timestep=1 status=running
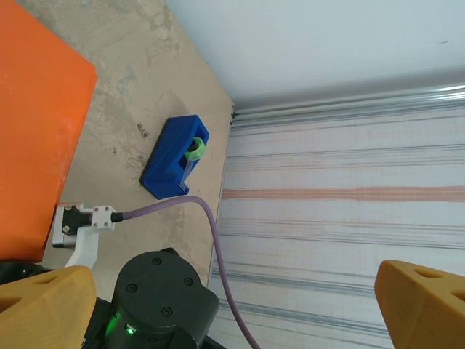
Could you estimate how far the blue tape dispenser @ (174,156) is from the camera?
approx. 47.9 cm
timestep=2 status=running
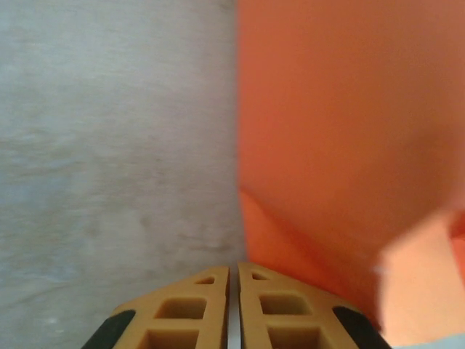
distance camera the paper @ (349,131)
approx. 10.9 cm
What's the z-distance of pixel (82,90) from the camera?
approx. 8.3 cm
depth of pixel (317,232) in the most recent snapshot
approx. 10.7 cm
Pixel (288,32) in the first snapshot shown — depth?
approx. 65.4 cm
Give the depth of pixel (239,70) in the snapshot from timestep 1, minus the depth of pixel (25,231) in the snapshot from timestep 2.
71.8 cm
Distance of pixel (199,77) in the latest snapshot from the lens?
approx. 9.1 cm
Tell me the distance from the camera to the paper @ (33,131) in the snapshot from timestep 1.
approx. 24.2 cm
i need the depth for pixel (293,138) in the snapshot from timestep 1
approx. 82.4 cm
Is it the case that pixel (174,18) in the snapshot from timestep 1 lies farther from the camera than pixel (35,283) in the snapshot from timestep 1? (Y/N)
Y
